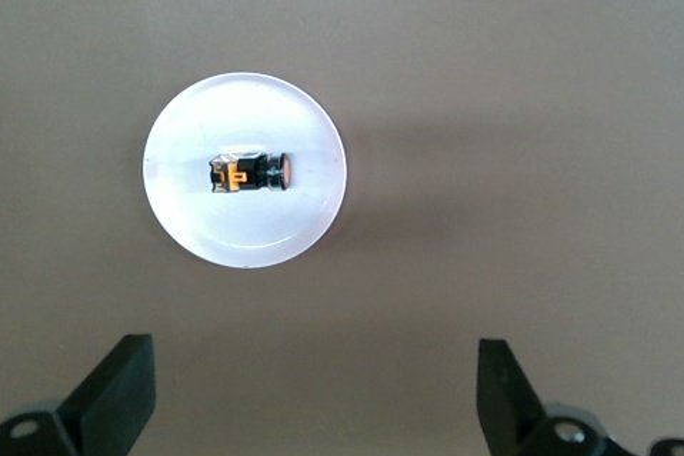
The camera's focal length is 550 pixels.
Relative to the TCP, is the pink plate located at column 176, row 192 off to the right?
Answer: No
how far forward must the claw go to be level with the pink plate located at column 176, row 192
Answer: Around 14.2 inches
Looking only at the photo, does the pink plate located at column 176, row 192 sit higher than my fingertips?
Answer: Yes
